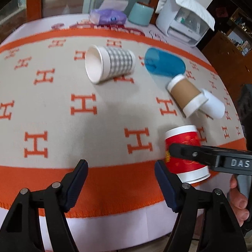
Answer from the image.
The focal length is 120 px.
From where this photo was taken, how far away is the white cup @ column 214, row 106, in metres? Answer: 0.255 metres
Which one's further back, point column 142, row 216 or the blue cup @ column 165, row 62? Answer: The blue cup @ column 165, row 62
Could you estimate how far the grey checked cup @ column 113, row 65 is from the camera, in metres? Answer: 0.186 metres
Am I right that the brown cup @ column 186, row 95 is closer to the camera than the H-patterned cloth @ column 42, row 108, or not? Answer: Nope
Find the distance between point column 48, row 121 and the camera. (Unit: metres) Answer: 0.166 metres
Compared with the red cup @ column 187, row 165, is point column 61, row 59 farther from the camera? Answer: Yep
